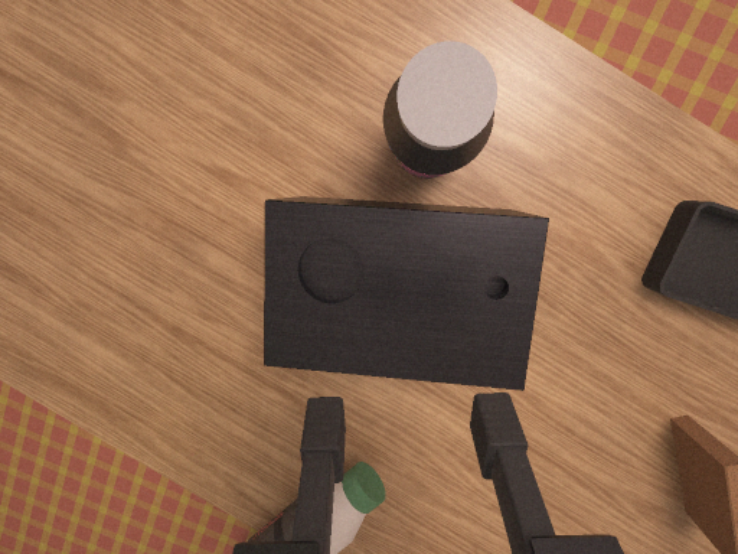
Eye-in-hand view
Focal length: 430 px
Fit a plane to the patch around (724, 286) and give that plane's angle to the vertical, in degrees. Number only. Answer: 90
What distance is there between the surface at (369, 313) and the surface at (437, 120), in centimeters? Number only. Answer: 10.8
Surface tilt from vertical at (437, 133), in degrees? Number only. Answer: 90
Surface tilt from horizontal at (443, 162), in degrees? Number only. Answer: 72
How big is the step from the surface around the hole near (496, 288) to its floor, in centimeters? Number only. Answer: 1.0
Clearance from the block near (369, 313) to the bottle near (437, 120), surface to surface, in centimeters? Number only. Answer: 1.6
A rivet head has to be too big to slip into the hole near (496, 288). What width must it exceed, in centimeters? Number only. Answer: 1.2
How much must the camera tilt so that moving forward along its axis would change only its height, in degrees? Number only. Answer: 13
